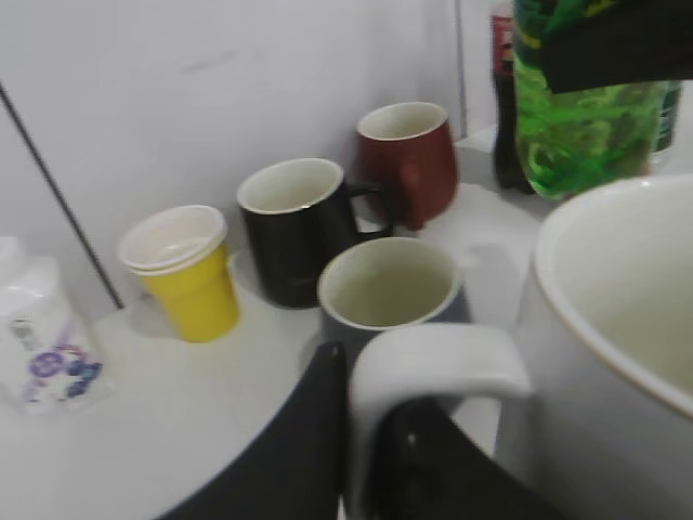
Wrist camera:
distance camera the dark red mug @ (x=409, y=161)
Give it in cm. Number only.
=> 44.3
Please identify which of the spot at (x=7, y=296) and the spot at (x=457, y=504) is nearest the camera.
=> spot at (x=457, y=504)
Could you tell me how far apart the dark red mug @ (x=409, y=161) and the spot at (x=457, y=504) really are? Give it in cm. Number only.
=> 39.5
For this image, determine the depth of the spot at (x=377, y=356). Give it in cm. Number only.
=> 9.4
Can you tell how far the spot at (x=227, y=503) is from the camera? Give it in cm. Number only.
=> 6.4
